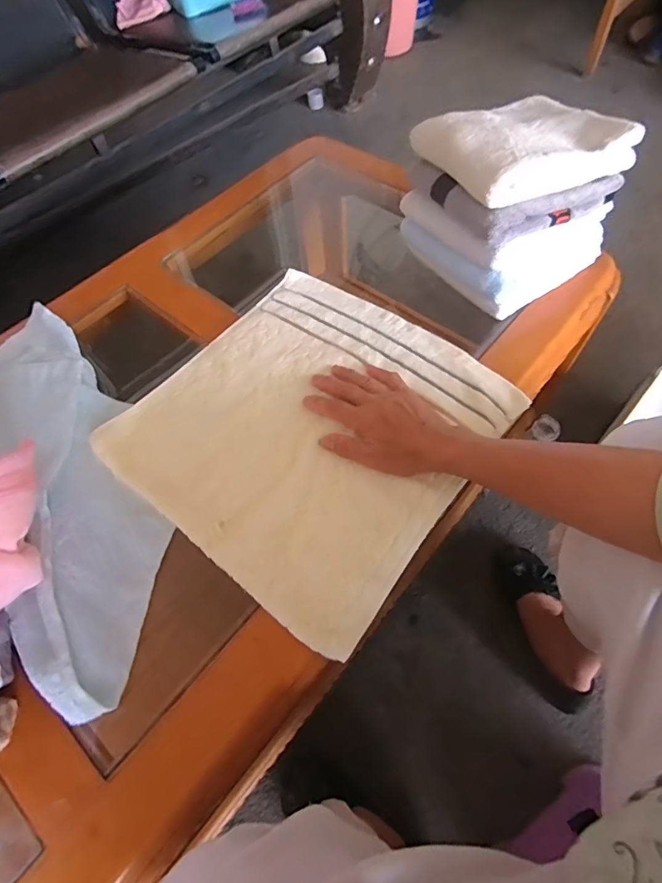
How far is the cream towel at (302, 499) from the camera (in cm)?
48.9
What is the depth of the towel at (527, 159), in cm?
49.9
